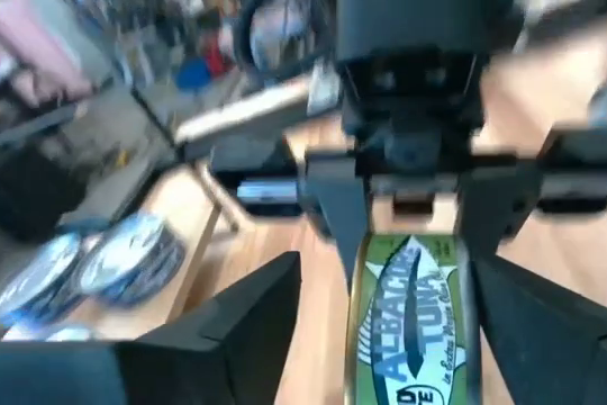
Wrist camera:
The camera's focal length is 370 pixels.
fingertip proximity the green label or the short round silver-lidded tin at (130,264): The green label
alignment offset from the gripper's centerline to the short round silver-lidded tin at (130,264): 19.4 cm left and 9.0 cm down
